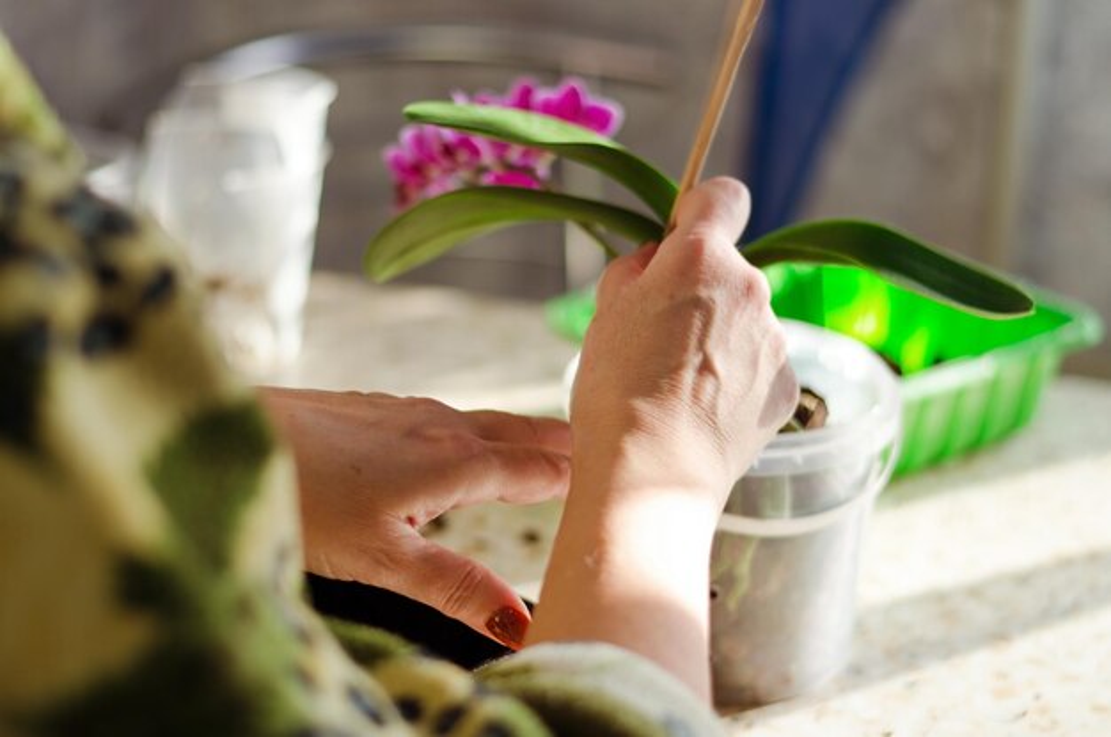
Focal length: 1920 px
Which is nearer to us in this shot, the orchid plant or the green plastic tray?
The orchid plant is closest.
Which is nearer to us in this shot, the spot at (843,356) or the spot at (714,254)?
The spot at (714,254) is closest.
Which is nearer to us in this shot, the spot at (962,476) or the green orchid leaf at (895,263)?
The green orchid leaf at (895,263) is closest.
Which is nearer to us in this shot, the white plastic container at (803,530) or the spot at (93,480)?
The spot at (93,480) is closest.
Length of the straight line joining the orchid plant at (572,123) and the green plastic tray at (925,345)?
Around 248 millimetres, point to point.
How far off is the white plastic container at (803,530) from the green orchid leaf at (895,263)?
About 108 millimetres apart.
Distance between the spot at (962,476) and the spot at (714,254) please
They're about 344 millimetres apart.
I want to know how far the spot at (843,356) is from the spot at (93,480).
Roughly 402 millimetres in a straight line.
